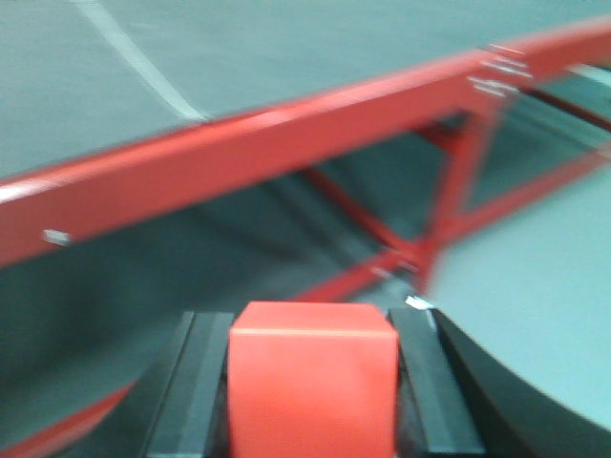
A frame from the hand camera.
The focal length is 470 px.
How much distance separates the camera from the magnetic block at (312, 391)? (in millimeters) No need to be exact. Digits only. 97
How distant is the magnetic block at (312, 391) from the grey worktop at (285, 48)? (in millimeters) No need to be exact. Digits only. 873
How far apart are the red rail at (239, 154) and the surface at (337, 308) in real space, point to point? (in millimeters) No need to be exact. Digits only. 600
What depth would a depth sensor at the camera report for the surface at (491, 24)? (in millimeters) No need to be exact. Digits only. 1035
